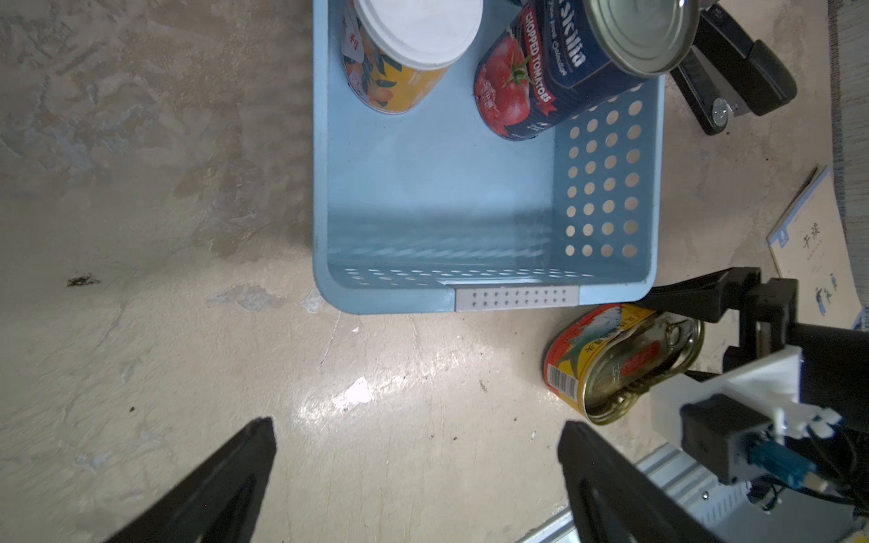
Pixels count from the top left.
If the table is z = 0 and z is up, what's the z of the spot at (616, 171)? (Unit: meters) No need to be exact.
0.05 meters.
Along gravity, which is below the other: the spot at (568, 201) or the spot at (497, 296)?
The spot at (568, 201).
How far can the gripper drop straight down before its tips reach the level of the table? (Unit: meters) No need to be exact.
0.13 meters.
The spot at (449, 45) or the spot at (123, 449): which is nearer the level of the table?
The spot at (123, 449).
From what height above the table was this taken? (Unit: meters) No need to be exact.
0.21 meters.
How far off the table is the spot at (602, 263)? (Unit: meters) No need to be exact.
0.05 meters.
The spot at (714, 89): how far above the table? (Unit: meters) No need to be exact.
0.02 meters.
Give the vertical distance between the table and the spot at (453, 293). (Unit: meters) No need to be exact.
0.08 meters.
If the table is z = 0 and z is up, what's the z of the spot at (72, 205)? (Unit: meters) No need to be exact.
0.00 meters.
